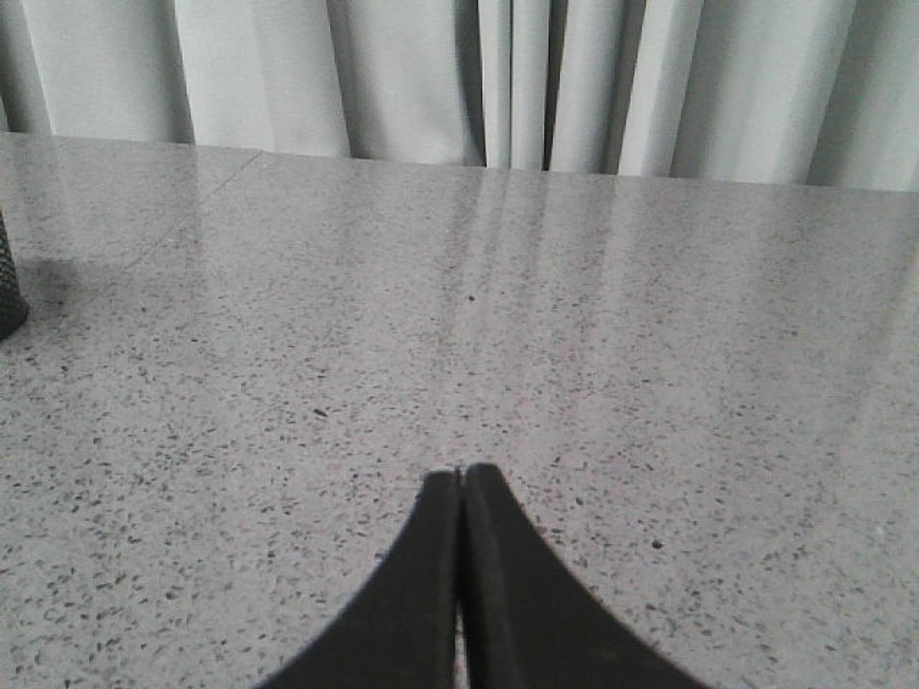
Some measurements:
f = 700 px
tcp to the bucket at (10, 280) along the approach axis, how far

19.6cm

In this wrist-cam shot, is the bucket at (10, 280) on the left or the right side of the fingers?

left

